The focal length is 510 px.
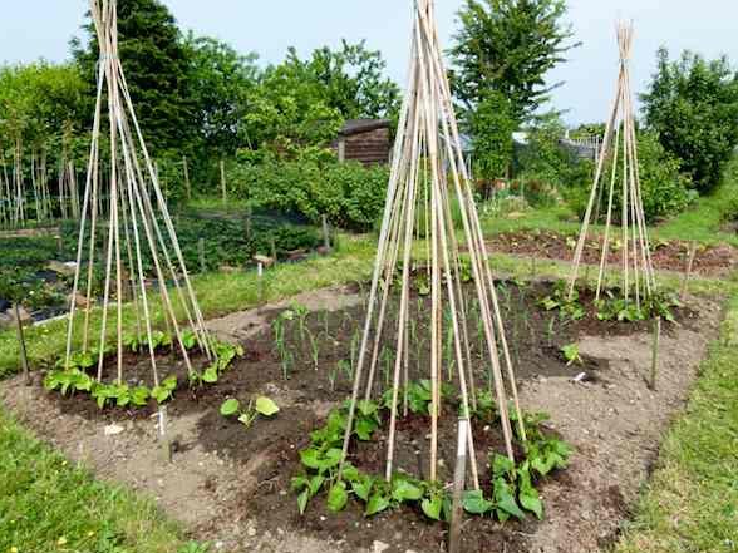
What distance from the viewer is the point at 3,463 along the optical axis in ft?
8.30

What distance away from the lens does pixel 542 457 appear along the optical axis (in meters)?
2.41

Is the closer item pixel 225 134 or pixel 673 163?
pixel 673 163

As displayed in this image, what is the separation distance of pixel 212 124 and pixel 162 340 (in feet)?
54.9

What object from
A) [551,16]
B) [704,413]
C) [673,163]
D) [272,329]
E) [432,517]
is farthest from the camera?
[551,16]

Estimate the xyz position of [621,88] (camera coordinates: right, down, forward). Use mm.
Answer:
(2156, -1604, 4309)

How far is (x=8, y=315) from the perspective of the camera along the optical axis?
15.2 feet

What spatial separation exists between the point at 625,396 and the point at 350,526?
2.10 metres

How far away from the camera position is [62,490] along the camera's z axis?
2.39 meters

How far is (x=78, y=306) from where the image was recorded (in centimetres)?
501

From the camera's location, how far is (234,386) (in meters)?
3.31

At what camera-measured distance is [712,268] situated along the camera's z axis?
6.53 metres

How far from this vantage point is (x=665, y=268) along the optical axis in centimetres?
656

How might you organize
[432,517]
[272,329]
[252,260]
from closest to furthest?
[432,517], [272,329], [252,260]

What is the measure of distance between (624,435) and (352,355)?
173cm

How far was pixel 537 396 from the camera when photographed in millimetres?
3219

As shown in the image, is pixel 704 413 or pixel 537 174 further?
pixel 537 174

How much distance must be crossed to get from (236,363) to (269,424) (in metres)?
0.90

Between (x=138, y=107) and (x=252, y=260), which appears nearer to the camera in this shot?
(x=252, y=260)

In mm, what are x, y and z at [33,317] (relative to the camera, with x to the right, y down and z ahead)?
(-3109, 385, 4763)

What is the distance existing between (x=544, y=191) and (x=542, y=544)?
1183cm

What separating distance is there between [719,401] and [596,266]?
330 cm

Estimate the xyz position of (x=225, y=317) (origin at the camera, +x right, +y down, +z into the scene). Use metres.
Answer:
(-1.32, 0.38, 4.70)
